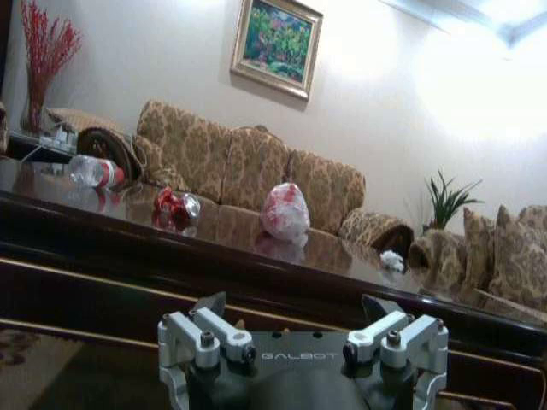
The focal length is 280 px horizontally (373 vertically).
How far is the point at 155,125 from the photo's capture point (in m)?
2.339

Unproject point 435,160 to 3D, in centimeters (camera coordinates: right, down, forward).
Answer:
(183.3, -42.7, 320.9)

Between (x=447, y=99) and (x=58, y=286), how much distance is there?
3.719 metres

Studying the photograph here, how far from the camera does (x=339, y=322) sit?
0.719 meters

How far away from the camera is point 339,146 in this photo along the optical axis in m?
2.994

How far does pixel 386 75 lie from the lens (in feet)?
9.982

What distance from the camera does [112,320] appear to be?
618mm

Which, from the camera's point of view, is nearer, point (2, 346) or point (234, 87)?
point (2, 346)

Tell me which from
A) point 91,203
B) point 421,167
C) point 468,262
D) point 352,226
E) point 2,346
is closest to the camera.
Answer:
point 91,203

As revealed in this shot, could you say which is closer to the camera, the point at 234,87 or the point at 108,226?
the point at 108,226

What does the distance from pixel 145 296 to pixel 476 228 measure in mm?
1948

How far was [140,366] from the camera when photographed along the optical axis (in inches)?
43.79

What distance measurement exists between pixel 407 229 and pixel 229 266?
69.52 inches

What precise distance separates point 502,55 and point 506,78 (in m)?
0.211

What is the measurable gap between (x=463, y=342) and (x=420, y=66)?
9.729ft

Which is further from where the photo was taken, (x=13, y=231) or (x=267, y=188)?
(x=267, y=188)

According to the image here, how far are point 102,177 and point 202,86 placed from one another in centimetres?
207.2

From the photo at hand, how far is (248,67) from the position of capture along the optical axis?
2763 millimetres

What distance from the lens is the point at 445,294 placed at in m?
0.842

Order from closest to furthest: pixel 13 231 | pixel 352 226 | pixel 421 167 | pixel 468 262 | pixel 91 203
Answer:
pixel 13 231 → pixel 91 203 → pixel 468 262 → pixel 352 226 → pixel 421 167

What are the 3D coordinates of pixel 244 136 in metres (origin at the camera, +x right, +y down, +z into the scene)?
(-0.301, -0.500, 2.535)

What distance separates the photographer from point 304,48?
284.5 cm

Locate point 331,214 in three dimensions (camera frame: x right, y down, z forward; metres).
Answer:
(0.505, 0.038, 2.599)
